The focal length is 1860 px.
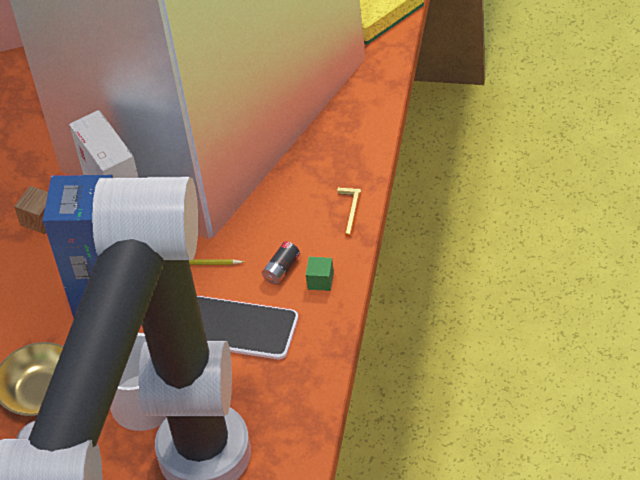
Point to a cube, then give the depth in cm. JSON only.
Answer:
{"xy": [319, 273], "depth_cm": 224.6}

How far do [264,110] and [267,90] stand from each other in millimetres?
28

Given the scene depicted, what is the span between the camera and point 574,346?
2991 millimetres

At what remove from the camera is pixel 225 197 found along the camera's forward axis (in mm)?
2319

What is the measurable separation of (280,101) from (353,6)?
175 mm

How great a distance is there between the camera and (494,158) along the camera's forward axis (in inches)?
128.40

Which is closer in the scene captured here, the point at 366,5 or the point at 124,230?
the point at 124,230

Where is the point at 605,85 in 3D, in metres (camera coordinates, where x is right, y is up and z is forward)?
(0.513, 0.278, 3.349)

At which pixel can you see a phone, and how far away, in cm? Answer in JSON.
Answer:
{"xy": [249, 326], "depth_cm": 223.0}

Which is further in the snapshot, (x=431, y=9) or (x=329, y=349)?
(x=431, y=9)

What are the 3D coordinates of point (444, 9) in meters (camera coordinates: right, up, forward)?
(0.217, 0.402, 3.245)

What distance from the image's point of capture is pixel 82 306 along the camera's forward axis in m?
1.774

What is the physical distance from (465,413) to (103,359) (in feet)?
4.134

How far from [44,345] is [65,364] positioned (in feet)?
1.531

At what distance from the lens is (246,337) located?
2220mm

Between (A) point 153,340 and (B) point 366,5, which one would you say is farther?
(B) point 366,5

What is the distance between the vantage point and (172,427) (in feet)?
6.721

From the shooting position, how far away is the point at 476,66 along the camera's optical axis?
3341 millimetres

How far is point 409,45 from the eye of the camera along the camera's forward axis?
8.264ft
